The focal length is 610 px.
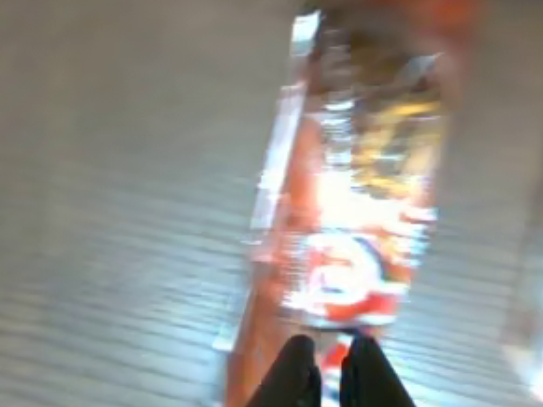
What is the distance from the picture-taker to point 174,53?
0.188 m

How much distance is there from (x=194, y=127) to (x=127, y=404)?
9.8cm

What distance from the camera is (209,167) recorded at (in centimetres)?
19.4

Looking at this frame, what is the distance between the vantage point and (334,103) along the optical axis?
0.555ft

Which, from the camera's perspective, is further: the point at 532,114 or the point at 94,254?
the point at 94,254

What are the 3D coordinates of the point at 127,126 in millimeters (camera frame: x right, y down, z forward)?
(-45, -25, 195)

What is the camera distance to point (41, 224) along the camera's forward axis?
20.6cm

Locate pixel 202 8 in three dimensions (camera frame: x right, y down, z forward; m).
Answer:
(-0.021, -0.060, 0.183)

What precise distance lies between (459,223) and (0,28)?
15.6 centimetres

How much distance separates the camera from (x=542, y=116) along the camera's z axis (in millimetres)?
177

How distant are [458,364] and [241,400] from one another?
0.239 ft

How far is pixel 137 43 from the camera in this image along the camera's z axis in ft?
0.618

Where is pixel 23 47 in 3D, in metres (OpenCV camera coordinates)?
(-0.077, -0.049, 0.194)

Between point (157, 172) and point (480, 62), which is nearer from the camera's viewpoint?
point (480, 62)

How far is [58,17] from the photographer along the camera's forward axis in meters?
0.190

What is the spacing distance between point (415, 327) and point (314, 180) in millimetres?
62

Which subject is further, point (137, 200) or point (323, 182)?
point (137, 200)

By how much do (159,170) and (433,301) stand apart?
9.7 cm

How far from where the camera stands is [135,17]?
0.187 meters

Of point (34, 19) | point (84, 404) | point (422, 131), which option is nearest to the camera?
point (422, 131)

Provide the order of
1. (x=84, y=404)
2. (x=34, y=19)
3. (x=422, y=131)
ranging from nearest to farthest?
(x=422, y=131), (x=34, y=19), (x=84, y=404)

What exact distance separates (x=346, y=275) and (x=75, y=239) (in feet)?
0.294

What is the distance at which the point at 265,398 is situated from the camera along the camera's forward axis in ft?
0.247
